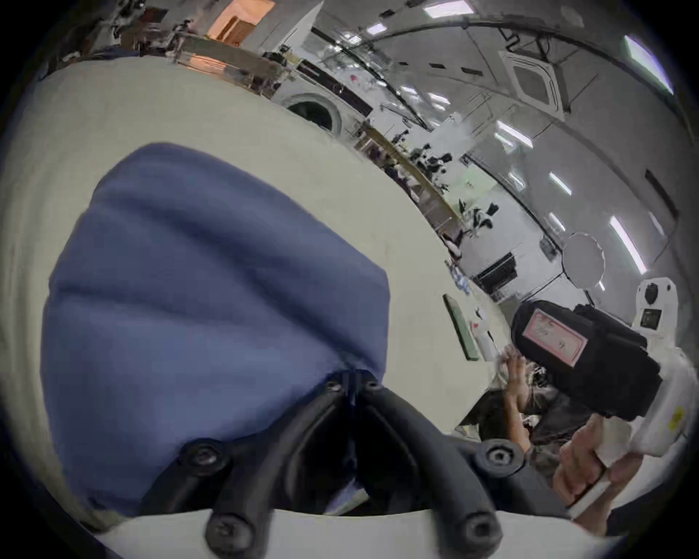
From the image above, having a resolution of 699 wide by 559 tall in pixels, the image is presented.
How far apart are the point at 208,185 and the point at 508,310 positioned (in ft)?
11.73

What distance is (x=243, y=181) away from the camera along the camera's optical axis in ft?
0.50

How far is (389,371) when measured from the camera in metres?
0.20

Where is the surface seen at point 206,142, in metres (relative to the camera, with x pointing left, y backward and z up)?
(0.188, -0.190, 0.181)

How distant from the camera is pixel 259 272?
0.457 ft

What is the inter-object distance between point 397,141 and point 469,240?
4042mm

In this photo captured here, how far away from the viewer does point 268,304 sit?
0.13 meters

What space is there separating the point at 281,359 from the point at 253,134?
0.38m

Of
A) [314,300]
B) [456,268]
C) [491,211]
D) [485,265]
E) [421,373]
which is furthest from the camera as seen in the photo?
[485,265]

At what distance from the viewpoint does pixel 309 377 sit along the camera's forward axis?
121 mm

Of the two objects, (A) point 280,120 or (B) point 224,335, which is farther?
(A) point 280,120

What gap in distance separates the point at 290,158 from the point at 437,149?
6.93 meters

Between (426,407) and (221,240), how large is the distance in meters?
0.26

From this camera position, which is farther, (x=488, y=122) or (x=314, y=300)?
(x=488, y=122)

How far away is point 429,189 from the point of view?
172.0cm

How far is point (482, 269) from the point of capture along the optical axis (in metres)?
4.28

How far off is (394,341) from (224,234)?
199mm

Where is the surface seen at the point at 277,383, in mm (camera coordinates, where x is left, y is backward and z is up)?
(43, -109, -62)

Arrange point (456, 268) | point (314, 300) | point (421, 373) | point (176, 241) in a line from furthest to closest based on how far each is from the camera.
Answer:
point (456, 268), point (421, 373), point (314, 300), point (176, 241)

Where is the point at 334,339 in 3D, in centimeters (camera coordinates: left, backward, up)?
(1.3, -16.5, -4.9)

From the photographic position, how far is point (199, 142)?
0.18m

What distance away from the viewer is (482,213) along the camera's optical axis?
337.2 centimetres

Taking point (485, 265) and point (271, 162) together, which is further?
point (485, 265)
